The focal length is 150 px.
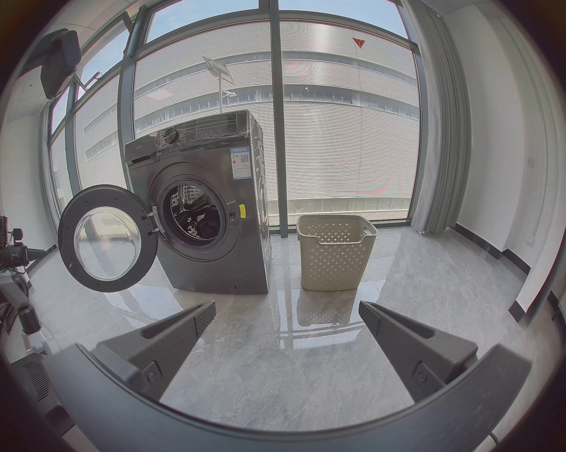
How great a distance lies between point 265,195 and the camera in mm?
806

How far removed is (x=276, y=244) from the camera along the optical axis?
4.113 ft

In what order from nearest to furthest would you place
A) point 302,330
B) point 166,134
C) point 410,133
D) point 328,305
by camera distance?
point 166,134
point 302,330
point 328,305
point 410,133

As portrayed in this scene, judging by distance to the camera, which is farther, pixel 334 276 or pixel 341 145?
pixel 341 145

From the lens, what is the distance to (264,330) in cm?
58.8

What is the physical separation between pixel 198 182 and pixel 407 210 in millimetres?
1991

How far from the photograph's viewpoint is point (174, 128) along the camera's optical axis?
420 millimetres

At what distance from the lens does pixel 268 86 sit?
96.5cm

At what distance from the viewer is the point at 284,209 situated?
1256 mm

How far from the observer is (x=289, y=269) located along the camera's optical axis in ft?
3.165

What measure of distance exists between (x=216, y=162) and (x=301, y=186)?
89.9cm

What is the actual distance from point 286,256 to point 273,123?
1048 mm

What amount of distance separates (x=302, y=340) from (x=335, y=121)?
1.453 m

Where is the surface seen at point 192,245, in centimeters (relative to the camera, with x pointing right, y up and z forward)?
(-43.1, -9.4, 65.2)

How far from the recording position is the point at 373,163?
1.228 metres

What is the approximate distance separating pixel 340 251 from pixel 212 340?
696mm

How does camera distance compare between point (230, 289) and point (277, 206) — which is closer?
point (230, 289)

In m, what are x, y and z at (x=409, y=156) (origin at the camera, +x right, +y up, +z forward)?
(1.272, 0.697, 1.196)

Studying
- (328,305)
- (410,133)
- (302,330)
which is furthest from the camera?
(410,133)

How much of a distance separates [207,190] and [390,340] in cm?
62.0

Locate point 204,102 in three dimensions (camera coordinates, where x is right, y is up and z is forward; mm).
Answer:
(-653, 1018, 969)

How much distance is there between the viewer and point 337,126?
1.073 metres

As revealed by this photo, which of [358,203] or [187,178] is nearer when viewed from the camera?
[187,178]
